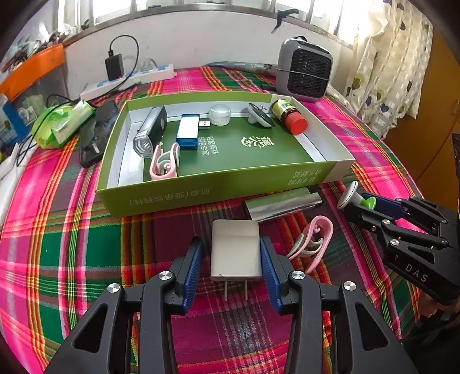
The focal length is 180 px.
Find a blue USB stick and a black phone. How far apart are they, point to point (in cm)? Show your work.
Blue USB stick: at (188, 132), depth: about 16.8 cm
Black phone: at (96, 135), depth: about 18.5 cm
Difference across the image: about 14.6 cm
Depth difference = 18.5 - 16.8 = 1.7 cm
Total distance = sqrt(difference across the image^2 + depth difference^2) = sqrt(14.6^2 + 1.7^2) = 14.7 cm
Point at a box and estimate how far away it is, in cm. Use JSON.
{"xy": [201, 196], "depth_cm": 13.0}
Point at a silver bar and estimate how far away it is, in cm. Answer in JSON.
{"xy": [283, 206], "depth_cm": 14.4}
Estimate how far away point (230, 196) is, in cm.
14.2
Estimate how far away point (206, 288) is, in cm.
10.9
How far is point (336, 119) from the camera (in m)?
0.289
